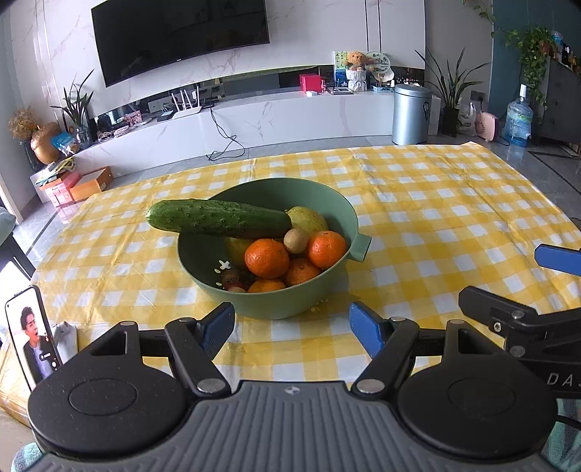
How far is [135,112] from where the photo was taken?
1.67 meters

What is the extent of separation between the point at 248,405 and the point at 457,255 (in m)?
0.37

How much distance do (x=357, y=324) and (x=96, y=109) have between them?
7.922 feet

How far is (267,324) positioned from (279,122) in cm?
161.7

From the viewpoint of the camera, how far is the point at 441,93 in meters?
1.66

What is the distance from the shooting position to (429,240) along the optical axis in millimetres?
360

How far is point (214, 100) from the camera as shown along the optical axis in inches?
67.31

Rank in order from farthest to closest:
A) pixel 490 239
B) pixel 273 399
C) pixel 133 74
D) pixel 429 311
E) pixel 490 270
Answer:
pixel 133 74 → pixel 490 239 → pixel 490 270 → pixel 429 311 → pixel 273 399

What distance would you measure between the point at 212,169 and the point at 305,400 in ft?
1.98

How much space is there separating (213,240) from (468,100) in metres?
2.46

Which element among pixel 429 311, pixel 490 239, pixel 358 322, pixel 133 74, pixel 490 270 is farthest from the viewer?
pixel 133 74

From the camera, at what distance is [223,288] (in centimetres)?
32.5

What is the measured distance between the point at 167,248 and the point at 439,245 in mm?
413

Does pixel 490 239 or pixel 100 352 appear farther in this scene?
pixel 490 239

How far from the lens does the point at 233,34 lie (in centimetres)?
134.3

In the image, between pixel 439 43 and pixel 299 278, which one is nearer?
pixel 299 278

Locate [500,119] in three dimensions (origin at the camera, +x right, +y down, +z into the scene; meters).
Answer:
(2.005, -1.183, 1.824)

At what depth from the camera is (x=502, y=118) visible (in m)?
1.81

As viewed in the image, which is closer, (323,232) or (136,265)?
(323,232)

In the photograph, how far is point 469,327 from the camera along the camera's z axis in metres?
0.08

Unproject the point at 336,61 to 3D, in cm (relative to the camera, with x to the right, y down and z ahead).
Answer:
(31.4, -128.1, 159.2)

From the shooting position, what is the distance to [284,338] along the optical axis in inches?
10.73

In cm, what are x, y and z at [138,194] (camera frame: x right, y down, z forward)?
(-36.2, -11.4, 55.8)
